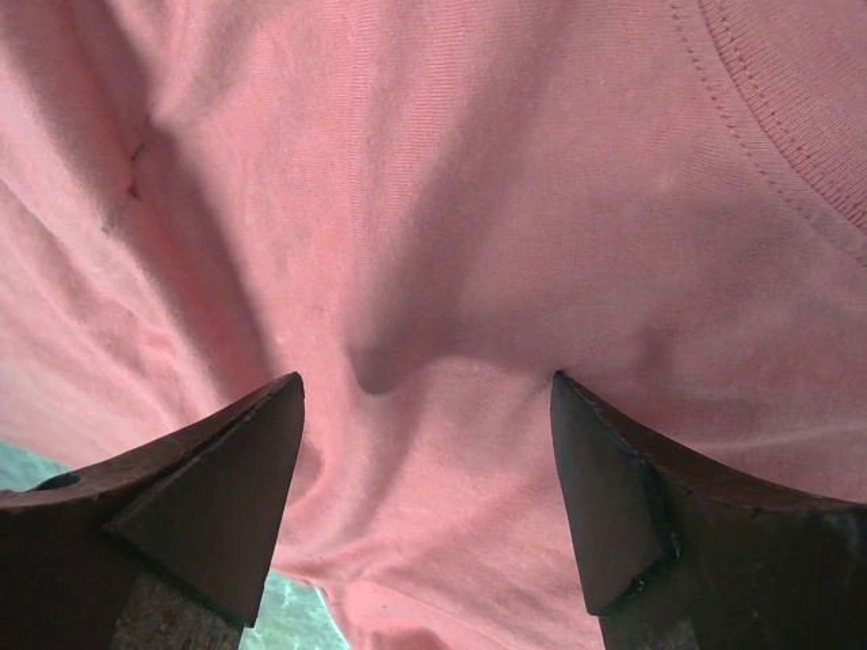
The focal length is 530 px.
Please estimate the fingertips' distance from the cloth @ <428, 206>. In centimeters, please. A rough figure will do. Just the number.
5
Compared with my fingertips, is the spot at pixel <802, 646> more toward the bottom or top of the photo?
bottom
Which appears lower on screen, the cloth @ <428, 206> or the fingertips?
the fingertips
